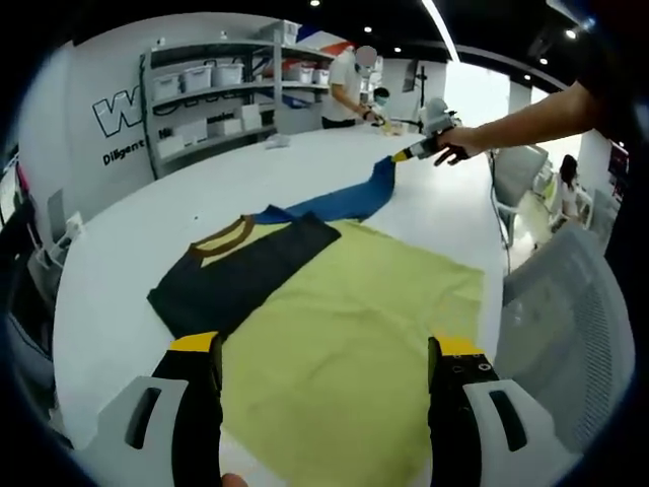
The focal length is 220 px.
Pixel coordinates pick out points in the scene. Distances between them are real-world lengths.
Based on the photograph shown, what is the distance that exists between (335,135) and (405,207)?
99.0 cm

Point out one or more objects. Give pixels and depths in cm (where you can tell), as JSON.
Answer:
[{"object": "grey mesh chair", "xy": [569, 335]}, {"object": "black sleeve", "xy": [244, 274], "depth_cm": 28.3}, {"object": "white table", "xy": [131, 244]}, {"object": "brown collar", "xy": [224, 236], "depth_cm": 35.4}, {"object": "blue sleeve", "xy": [350, 200], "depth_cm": 47.2}]

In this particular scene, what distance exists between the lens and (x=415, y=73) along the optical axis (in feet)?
4.400

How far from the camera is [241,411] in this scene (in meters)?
0.143

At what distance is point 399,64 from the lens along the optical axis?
374.3cm

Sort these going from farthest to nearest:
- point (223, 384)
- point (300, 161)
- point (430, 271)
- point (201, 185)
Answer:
point (300, 161)
point (201, 185)
point (430, 271)
point (223, 384)

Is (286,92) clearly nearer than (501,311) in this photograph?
No

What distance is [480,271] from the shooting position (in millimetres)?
291

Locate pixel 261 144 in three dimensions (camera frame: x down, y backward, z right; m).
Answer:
(-0.531, -1.041, -0.365)

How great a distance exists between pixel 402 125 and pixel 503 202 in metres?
1.223

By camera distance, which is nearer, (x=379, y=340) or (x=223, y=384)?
(x=223, y=384)

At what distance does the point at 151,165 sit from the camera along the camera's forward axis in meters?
1.677

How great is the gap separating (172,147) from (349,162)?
1.806 metres

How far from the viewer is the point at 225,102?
7.043 feet

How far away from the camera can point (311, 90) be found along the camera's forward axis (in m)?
3.088

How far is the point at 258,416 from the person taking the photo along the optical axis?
14.2cm

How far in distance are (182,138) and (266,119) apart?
4.306 ft

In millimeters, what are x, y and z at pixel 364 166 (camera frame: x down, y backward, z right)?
(-256, -688, 121)
